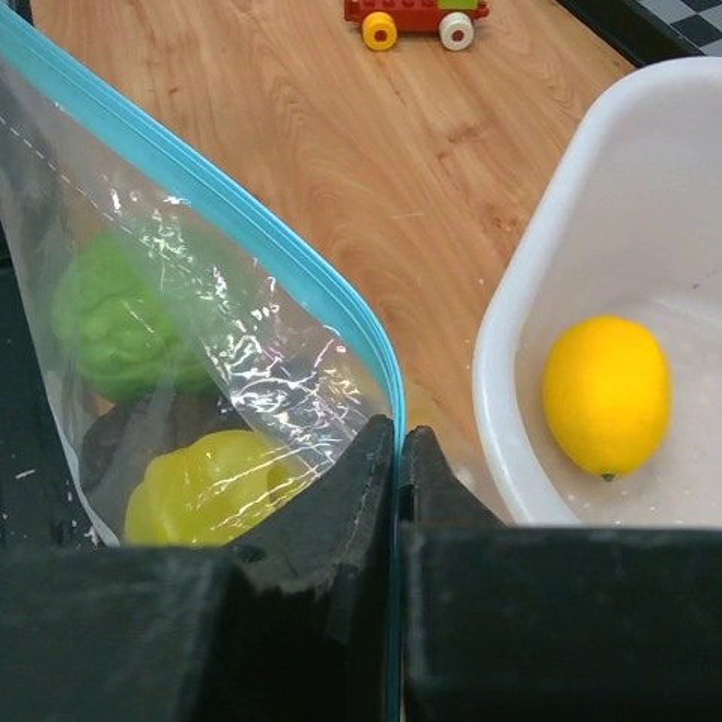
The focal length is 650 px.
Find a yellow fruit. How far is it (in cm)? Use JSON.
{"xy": [608, 387], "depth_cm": 31.3}
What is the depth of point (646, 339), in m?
0.329
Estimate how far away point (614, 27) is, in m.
0.559
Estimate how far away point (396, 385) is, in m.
0.136
